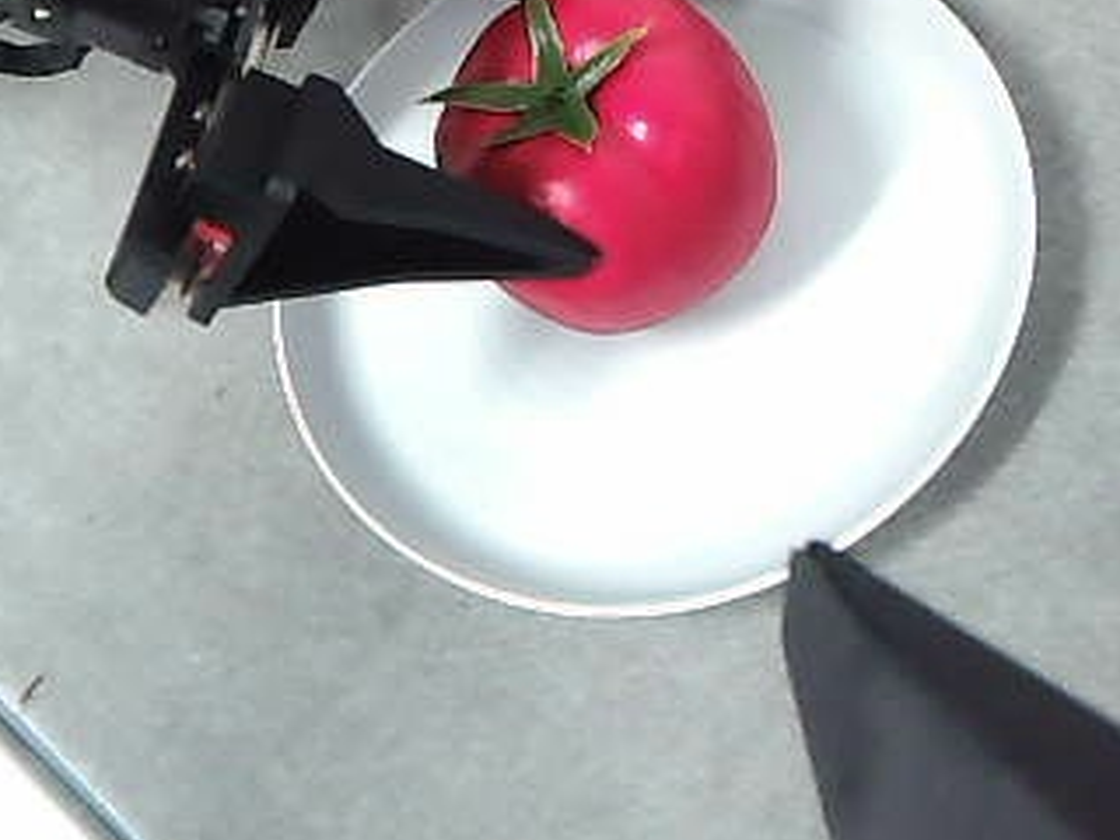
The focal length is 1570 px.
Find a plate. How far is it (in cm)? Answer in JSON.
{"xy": [869, 327], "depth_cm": 36.2}
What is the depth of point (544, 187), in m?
0.332
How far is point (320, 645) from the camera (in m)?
0.390
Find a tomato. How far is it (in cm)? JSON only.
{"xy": [628, 155], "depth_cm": 32.7}
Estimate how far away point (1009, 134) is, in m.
0.355
